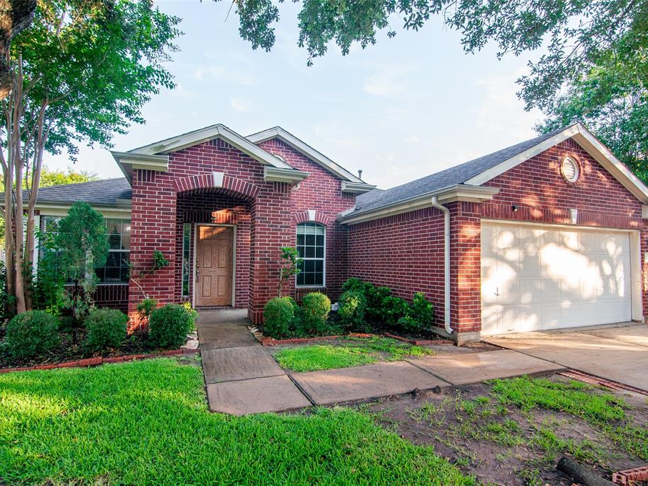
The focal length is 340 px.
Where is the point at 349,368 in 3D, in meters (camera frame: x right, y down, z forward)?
(0.38, 1.84, 4.97)

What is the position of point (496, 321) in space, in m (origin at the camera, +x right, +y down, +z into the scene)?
(3.69, 1.67, 7.16)

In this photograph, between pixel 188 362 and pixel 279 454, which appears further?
pixel 188 362

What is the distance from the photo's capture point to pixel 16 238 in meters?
6.60

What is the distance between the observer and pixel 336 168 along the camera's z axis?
11144 millimetres

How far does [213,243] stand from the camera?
10.2m

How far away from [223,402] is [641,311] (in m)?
10.5

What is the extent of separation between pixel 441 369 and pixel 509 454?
2168 mm

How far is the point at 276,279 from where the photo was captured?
766cm

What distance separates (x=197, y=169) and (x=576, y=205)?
8.61 metres

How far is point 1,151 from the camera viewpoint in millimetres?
6847

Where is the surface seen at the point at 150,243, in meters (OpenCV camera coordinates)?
(-3.38, 0.01, 6.63)

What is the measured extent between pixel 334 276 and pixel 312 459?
833 cm

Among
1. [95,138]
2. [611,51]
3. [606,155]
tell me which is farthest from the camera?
[95,138]

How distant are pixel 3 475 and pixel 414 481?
9.61 ft

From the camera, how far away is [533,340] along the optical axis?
6.77m

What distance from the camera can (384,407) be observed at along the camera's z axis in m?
3.67

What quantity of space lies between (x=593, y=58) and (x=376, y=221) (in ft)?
18.6

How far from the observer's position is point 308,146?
11.3 meters

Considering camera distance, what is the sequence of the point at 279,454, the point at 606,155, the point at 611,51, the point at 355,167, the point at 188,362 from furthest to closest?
the point at 355,167 > the point at 606,155 > the point at 611,51 > the point at 188,362 > the point at 279,454

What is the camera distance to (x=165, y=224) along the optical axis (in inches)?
267

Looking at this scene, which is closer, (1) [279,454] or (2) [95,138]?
(1) [279,454]

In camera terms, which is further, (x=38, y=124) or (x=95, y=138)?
(x=95, y=138)
